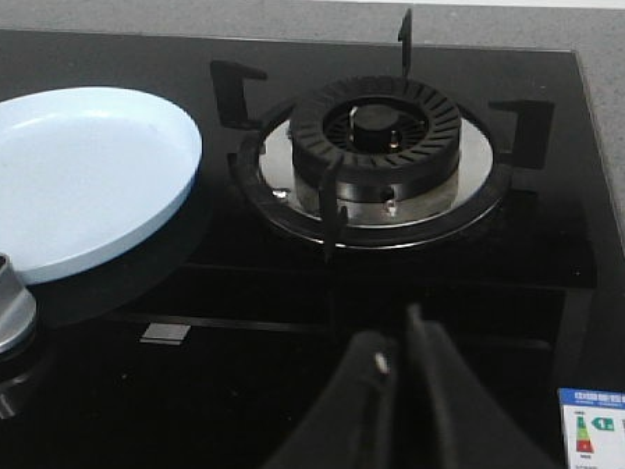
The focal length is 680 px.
Along the approach direction, how far must the gripper still advance to reach the plate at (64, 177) in cm? Roughly is fine. Use a full sentence. Answer: Projected onto the approach axis, the distance from the fingertips to the plate comes to 31cm.
Determine whether the label is within 29cm of the end-effector fingertips. Answer: Yes
is the gripper right of the plate Answer: Yes
